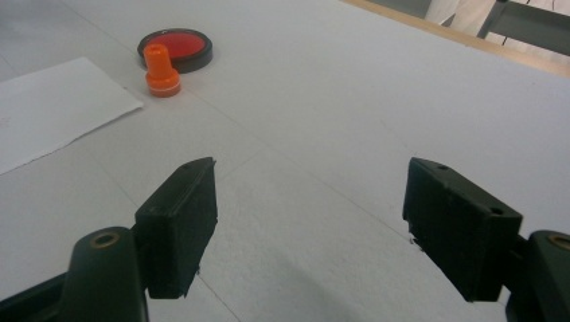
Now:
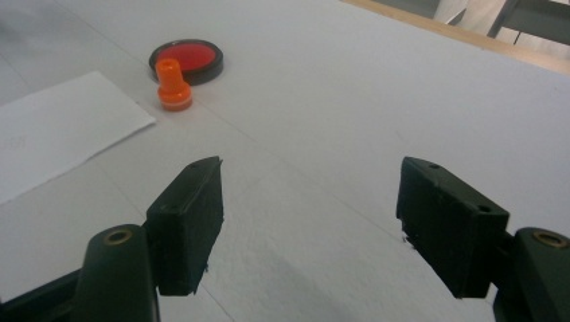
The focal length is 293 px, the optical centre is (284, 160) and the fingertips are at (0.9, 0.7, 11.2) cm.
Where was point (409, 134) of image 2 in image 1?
[402, 129]
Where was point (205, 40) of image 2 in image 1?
[194, 30]
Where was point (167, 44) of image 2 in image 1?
[156, 33]
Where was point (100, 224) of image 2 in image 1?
[85, 204]
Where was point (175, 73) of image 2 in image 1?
[163, 58]
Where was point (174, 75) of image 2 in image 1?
[162, 62]
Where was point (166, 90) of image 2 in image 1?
[154, 76]
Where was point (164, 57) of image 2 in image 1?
[153, 44]
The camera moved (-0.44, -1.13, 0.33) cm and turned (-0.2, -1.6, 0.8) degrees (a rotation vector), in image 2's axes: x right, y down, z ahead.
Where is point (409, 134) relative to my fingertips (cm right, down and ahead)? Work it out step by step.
Match in image 1: (402, 129)
Lens distortion: small
Without the rotation = (402, 129) rotated by (0.2, 1.6, -0.8) degrees = (411, 126)
Shift in y = 126 − 134 = -8 px, too small to triangulate
Depth by eye ≈ 23.2 cm
Right of the camera = (x − centre x) × depth ÷ focal length = (409 − 284) × 23.2 ÷ 293 = 9.9 cm
Down from the camera = (y − centre y) × depth ÷ focal length = (134 − 160) × 23.2 ÷ 293 = -2.1 cm
Offset = (right, down, depth) − fingertips = (9.9, -2.1, 23.2) − (0.9, 0.7, 11.2) = (9.0, -2.8, 12.0) cm
Is that point where the fingertips would close? no
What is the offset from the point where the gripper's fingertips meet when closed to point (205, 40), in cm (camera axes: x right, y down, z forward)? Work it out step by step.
Match in image 1: (194, 30)
Lens distortion: small
Without the rotation = (194, 30) rotated by (0.2, 1.6, -0.8) degrees = (201, 31)
Shift in y = 31 − 40 = -9 px, too small to triangulate
Depth by eye ≈ 30.0 cm
Right of the camera ≈ -8.2 cm
Down from the camera ≈ -12.4 cm
Offset = (right, down, depth) − fingertips = (-8.2, -12.4, 30.0) − (0.9, 0.7, 11.2) = (-9.1, -13.1, 18.8) cm
Is that point where the fingertips would close? no
